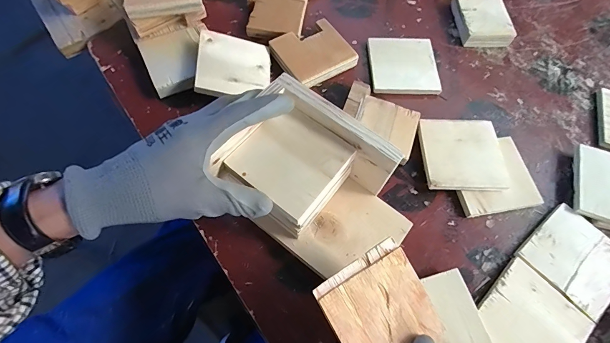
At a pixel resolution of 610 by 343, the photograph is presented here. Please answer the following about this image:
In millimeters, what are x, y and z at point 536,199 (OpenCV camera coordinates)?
(260, 31, 374)

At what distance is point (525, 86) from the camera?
454mm

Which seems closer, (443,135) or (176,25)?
(443,135)

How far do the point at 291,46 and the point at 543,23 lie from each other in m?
0.389

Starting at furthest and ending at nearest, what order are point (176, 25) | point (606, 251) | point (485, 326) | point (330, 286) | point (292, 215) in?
point (176, 25), point (606, 251), point (485, 326), point (292, 215), point (330, 286)

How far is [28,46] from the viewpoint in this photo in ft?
3.893

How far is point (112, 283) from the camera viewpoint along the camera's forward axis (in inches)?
17.57

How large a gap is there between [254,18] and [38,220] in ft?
1.167

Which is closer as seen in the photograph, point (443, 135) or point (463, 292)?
point (463, 292)

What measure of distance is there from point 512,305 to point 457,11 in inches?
16.12

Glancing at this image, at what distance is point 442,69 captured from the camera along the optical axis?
1.503 ft

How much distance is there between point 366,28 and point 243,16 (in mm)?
180

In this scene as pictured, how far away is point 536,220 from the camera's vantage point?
0.379 metres

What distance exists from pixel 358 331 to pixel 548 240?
0.248 metres

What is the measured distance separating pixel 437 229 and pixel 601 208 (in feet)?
0.582

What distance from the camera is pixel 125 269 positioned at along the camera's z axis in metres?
0.464

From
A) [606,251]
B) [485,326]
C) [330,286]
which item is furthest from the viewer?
[606,251]

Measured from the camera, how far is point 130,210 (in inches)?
10.00

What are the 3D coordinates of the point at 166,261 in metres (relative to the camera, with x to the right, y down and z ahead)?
(-0.197, 0.128, 0.475)

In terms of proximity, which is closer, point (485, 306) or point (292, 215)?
point (292, 215)

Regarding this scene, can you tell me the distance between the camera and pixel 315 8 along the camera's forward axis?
1.634ft

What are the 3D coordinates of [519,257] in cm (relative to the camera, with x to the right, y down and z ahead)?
(22.5, 9.0, 35.0)

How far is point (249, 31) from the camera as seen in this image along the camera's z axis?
463 mm
